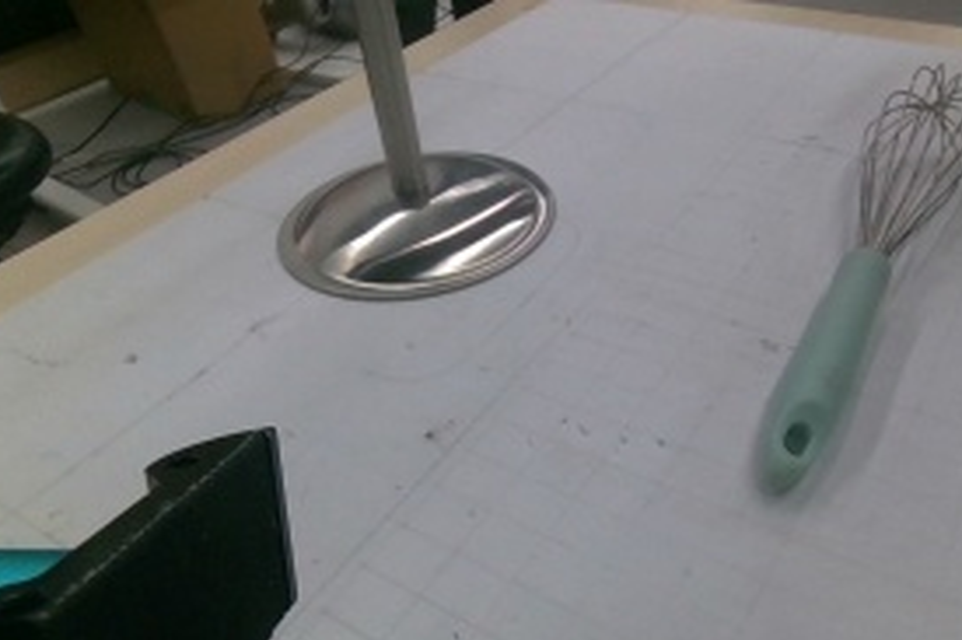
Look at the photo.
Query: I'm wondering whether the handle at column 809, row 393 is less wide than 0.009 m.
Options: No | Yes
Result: No
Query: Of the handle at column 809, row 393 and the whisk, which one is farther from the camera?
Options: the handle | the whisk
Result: the whisk
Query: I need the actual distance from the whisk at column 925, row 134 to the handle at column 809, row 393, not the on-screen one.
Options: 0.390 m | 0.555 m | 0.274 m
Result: 0.274 m
